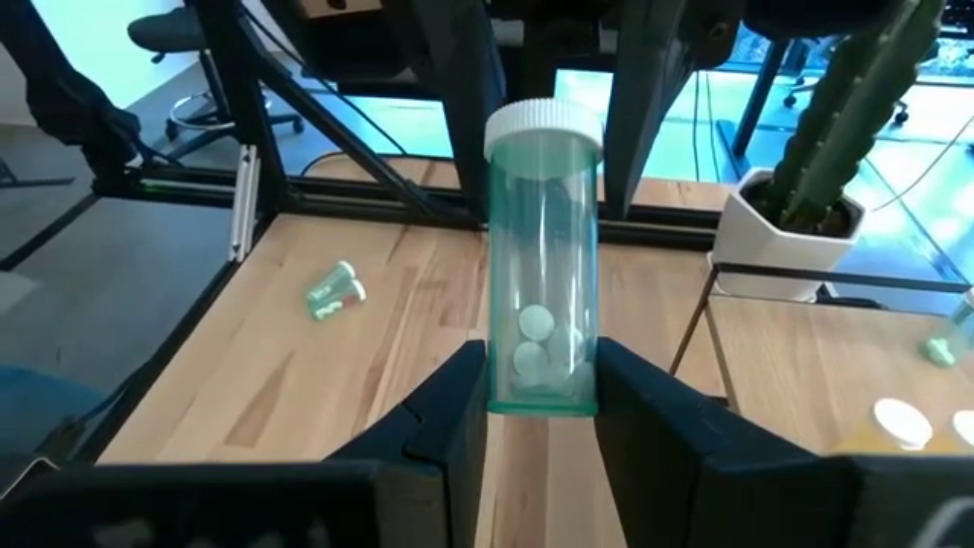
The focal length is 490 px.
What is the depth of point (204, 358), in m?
0.52
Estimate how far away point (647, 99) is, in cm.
12.4
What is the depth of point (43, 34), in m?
0.61
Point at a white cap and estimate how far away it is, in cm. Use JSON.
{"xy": [901, 419], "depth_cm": 25.7}
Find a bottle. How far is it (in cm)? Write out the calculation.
Location: (542, 143)
Endpoints: (544, 99), (544, 414)
Size in the image = 414 - 99 = 315 px
True size ≈ 6.7 cm
Depth = focal length * true size / size in the image = 490 * 6.7 / 315 = 10.4 cm
